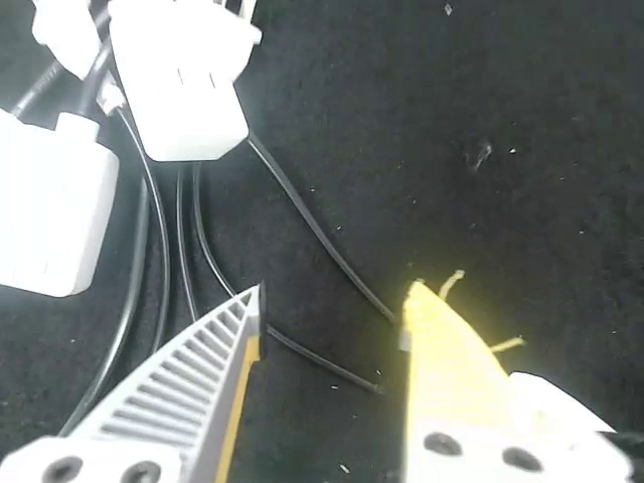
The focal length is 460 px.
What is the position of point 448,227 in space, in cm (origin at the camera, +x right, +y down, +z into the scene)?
(5.5, -0.3, 18.4)

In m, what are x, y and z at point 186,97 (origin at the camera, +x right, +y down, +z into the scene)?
(-0.039, -0.043, 0.143)

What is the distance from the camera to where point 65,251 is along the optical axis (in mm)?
142

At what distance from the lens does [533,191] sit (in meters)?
0.192

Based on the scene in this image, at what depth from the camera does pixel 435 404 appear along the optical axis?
85mm

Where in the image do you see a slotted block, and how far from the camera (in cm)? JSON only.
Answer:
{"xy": [182, 91], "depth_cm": 14.3}

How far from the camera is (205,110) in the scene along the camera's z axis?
14.6cm

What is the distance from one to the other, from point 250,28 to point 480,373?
0.480 feet

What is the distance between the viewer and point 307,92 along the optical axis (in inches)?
7.33

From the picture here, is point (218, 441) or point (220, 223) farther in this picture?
point (220, 223)

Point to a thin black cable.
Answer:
(313, 226)

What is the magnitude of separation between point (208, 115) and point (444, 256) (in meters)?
0.103

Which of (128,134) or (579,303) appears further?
(579,303)

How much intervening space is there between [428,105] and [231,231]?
0.320 feet

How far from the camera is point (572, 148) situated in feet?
0.651

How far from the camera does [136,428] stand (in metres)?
0.080

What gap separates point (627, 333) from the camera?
18.6 cm

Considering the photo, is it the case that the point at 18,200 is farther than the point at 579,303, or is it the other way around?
the point at 579,303

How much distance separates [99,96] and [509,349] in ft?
0.579
